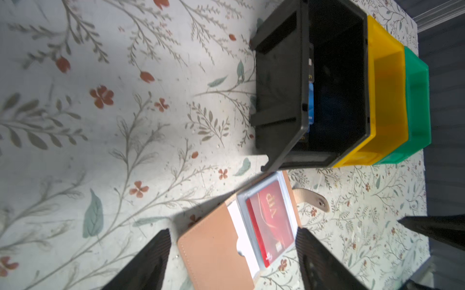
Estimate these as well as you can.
With pixel x increasing to the right, is the image centre's x minus the black bin located at (x=325, y=25)'s x-coordinate negative or positive? Answer: negative
Would telling the robot to swing its gripper leftward in the camera frame send it away from it or toward it, with respect to the red card located at (x=265, y=203)? Answer: away from it
